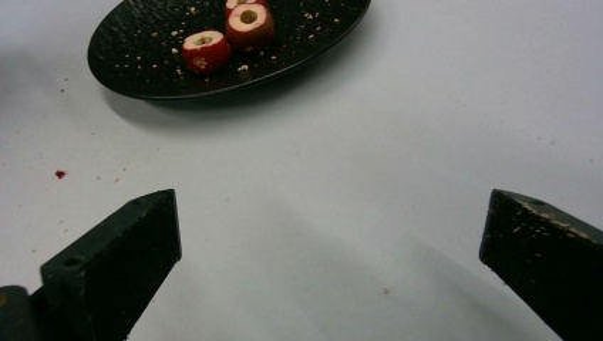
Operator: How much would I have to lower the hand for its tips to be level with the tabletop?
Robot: 2.9cm.
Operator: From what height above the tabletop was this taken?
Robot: 12.3cm.
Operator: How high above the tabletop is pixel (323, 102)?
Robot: 0.0cm.
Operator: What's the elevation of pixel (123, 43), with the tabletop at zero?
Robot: 1.7cm.
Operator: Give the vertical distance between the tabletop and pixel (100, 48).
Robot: 2.2cm.
